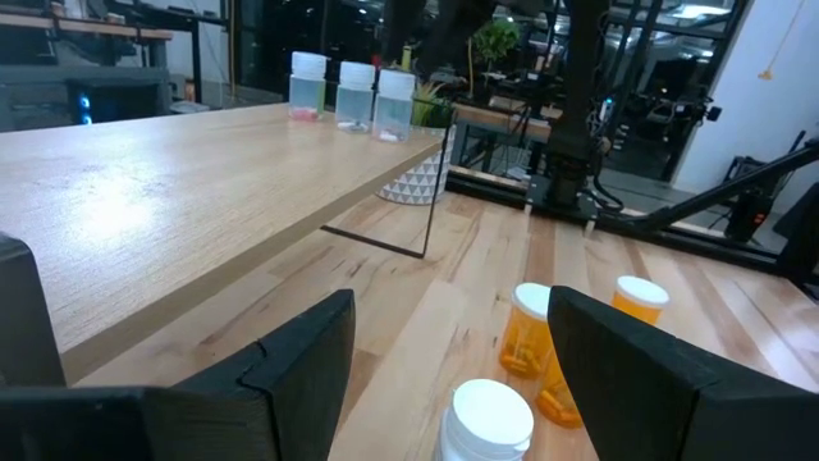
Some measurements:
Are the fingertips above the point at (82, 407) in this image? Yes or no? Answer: Yes
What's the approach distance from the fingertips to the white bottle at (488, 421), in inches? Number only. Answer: 2.0
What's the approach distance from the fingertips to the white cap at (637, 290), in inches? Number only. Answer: 9.4
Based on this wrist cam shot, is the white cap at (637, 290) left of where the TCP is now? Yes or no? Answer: No
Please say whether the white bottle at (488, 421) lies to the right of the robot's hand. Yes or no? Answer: Yes
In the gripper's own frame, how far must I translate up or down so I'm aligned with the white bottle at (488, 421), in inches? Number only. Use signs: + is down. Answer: 3.4
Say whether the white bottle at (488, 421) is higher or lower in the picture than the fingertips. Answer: Lower
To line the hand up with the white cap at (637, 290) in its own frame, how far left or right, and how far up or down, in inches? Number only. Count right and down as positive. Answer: (7.6, 4.7)
